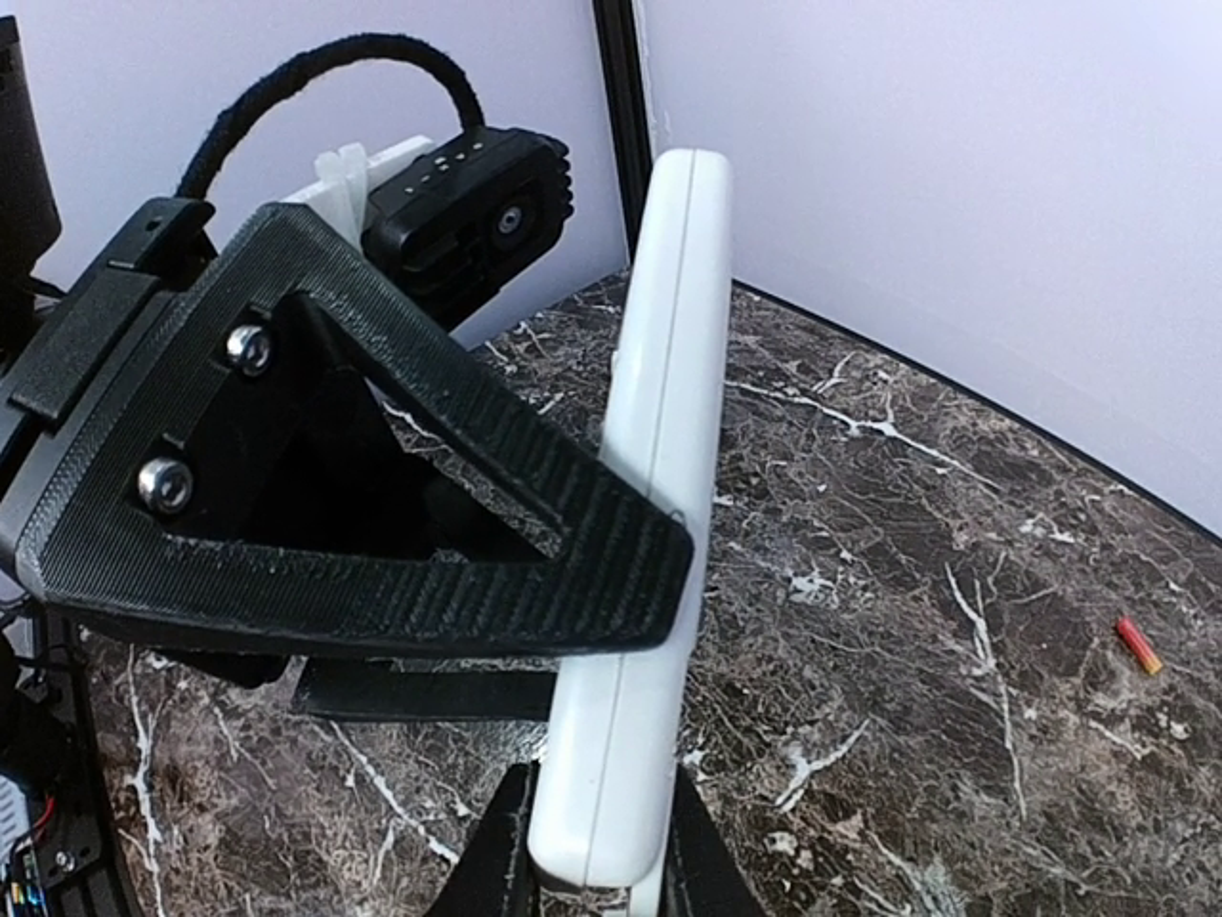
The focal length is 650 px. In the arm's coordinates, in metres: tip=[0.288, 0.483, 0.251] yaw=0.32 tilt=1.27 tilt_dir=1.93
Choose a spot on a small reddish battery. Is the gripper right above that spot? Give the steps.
Small reddish battery: at (1127, 629)
Where the gripper would land: (595, 791)
Gap right in the picture ≈ 0.306 m
Gap up in the picture ≈ 0.118 m
Picture right, in the arm's axes = (cos(yaw), sin(yaw)) = (cos(0.32), sin(0.32)) = (0.949, 0.315)
Picture up, in the arm's axes = (-sin(yaw), cos(yaw)) = (-0.315, 0.949)
Move = gap right × picture right + gap up × picture up = 0.306 × (0.949, 0.315) + 0.118 × (-0.315, 0.949) = (0.253, 0.208) m
Target = tip + move = (0.288, 0.483) + (0.253, 0.208) = (0.541, 0.691) m
Length of the move = √(0.253² + 0.208²) = 0.328 m
Lined up (within 0.02 m)? 0.328 ≥ 0.02, so no
